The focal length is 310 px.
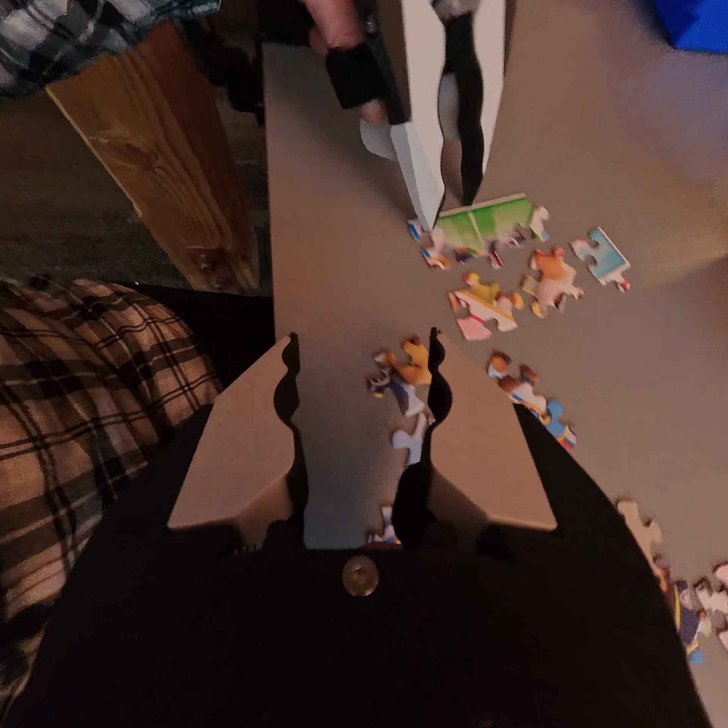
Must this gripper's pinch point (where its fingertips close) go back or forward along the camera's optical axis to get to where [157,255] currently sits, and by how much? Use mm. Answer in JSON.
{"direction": "forward", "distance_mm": 764}

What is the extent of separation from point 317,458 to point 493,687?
133 mm

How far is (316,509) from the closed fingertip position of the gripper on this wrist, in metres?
0.09

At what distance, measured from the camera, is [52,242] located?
0.88 metres

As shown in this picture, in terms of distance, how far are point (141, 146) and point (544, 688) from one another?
27.44 inches

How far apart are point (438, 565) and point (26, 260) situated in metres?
1.29

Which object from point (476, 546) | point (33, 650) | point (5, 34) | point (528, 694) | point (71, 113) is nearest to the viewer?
point (528, 694)

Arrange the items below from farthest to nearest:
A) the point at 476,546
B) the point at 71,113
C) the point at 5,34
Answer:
the point at 71,113
the point at 5,34
the point at 476,546

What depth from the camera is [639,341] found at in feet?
0.70

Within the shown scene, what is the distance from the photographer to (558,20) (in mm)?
290

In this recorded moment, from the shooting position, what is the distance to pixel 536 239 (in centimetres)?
22.3

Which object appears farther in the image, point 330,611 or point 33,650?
point 33,650

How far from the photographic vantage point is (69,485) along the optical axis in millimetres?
173

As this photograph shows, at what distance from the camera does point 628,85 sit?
0.28 metres

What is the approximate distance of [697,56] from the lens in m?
0.31

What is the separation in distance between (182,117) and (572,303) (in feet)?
1.93

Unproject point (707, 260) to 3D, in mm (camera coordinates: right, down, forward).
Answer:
(274, -83, 243)

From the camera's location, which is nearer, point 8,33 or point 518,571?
point 518,571

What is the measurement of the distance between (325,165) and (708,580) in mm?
352

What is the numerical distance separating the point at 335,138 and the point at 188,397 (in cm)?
24.7

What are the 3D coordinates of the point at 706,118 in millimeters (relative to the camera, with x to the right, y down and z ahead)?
(321, -230, 287)

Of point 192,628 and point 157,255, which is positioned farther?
point 157,255

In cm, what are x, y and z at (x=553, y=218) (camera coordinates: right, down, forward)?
(14.3, -11.0, 23.1)

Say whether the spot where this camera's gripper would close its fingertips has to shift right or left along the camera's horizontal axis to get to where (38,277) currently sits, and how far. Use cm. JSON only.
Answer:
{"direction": "left", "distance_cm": 29.4}

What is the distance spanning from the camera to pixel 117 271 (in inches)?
34.93

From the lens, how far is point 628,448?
0.635 ft

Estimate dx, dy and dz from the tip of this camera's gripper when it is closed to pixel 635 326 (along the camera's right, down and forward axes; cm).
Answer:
(19.2, -1.2, 6.5)
